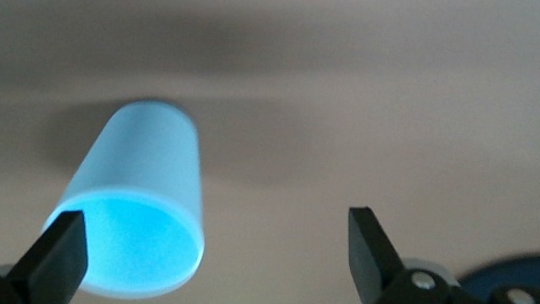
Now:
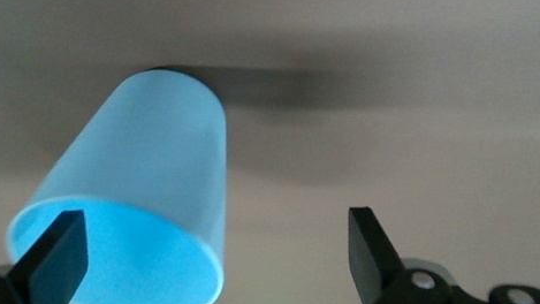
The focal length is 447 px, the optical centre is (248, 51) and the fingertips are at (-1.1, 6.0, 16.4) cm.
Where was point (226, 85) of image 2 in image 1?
[199, 110]
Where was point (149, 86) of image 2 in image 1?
[140, 112]
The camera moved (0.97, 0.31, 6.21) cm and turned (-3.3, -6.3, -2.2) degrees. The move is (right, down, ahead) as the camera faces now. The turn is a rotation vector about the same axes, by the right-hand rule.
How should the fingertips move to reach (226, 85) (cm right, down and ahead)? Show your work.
In image 1: (199, 110)
Lens distortion: small
Without the rotation = (199, 110) rotated by (3.3, 6.3, 2.2) degrees = (247, 83)
Disparity in x = 247 - 226 = 21 px
Pixels from centre = 247 - 248 = -1 px
Depth = (focal length * move right - pixels from centre * move ahead) / disparity = (447 * 0.97 - (-1) * 6.21) / 21 = (433.59 - (-6.21)) / 21 = 439.8 / 21 = 20.9 cm
Right of the camera = (x - centre x) * depth / focal length = (226 - 248) * 20.9 / 447 = -1.0 cm
Down from the camera = (y - centre y) * depth / focal length = (85 - 51) * 20.9 / 447 = 1.6 cm
Offset = (right, down, depth) - fingertips = (-1.0, 1.6, 20.9) - (-1.1, 6.0, 16.4) = (0.1, -4.4, 4.5) cm
Is that point where the fingertips would close? no
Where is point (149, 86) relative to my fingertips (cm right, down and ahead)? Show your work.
In image 1: (140, 112)
Lens distortion: small
Without the rotation = (140, 112) rotated by (3.3, 6.3, 2.2) degrees = (190, 82)
Disparity in x = 190 - 149 = 41 px
Pixels from centre = 190 - 248 = -58 px
Depth = (focal length * move right - pixels from centre * move ahead) / disparity = (447 * 0.97 - (-58) * 6.21) / 41 = (433.59 - (-360.18)) / 41 = 793.77 / 41 = 19.4 cm
Right of the camera = (x - centre x) * depth / focal length = (149 - 248) * 19.4 / 447 = -4.3 cm
Down from the camera = (y - centre y) * depth / focal length = (86 - 51) * 19.4 / 447 = 1.5 cm
Offset = (right, down, depth) - fingertips = (-4.3, 1.5, 19.4) - (-1.1, 6.0, 16.4) = (-3.2, -4.5, 3.0) cm
Is that point where the fingertips would close? no
